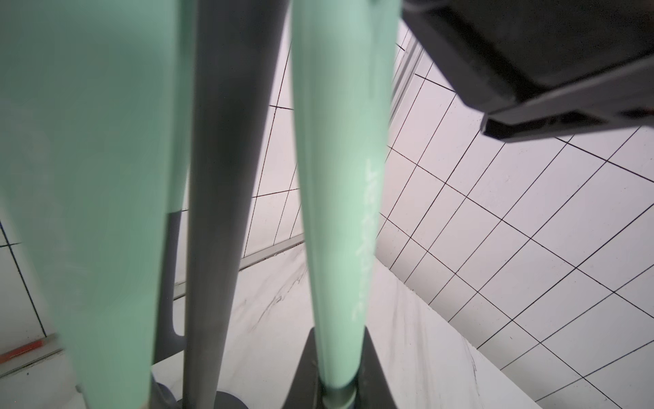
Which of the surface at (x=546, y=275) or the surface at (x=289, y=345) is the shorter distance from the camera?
surface at (x=289, y=345)
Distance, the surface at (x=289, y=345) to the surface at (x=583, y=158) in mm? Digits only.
564
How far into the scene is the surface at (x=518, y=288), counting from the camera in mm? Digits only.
474
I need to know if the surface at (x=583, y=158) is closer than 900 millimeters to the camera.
yes
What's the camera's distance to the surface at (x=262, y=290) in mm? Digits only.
422
